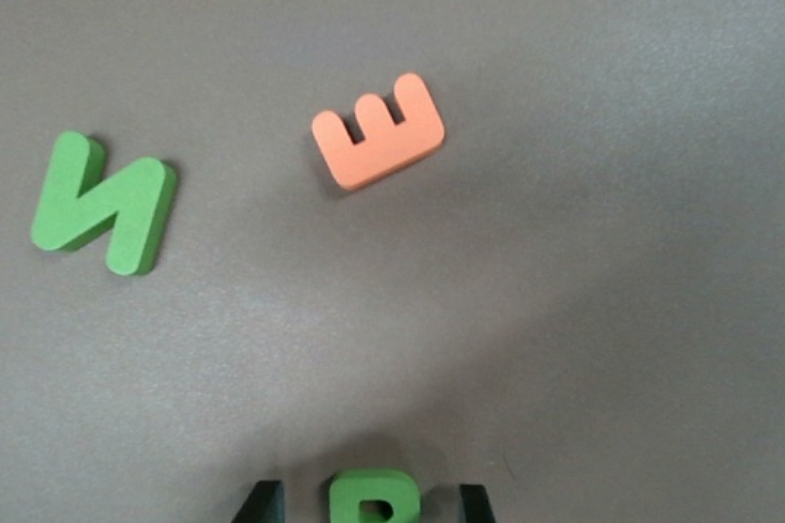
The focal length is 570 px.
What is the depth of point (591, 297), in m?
0.159
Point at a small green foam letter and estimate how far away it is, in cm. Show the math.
Position in the image: (81, 206)
Edges: (44, 185), (164, 224)
Apparent size = sqrt((164 - 44)**2 + (224 - 185)**2) = 126 px
Physical size ~ 3.1 cm
Depth = focal length * physical size / apparent size = 570 * 3.1 / 126 = 14.0 cm
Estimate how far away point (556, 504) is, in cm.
16.4
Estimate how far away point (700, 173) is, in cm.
15.7
